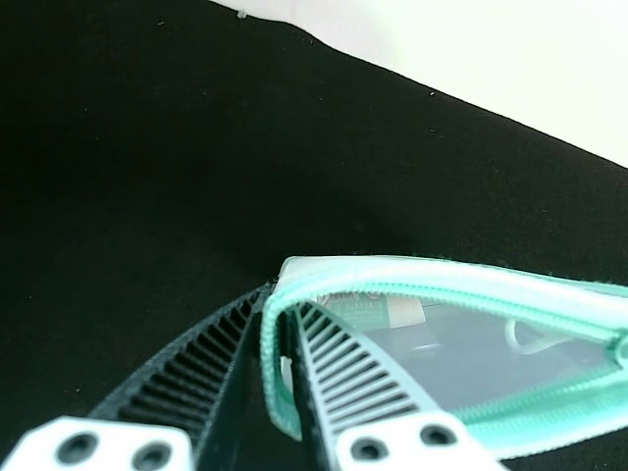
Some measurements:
From the camera, how far is the spot at (316, 128)? Answer in a sentence.

It's 30cm away.

Distance of the spot at (240, 244) from the lens? Tell me briefly.

28cm, roughly.

how far past the spot at (108, 427) is the spot at (26, 143), depth-wise
Tell me briefly.

About 19cm further away.

How far would I have to move to get from the spot at (116, 96) to the spot at (26, 143) in a straight line? Tell me briefly.

Close to 6cm.

For this image, determine the depth of the spot at (116, 96). Tell me briefly.

28cm.

Compute the depth of the spot at (247, 121) in camera coordinates. Tell me briefly.

About 29cm from the camera.

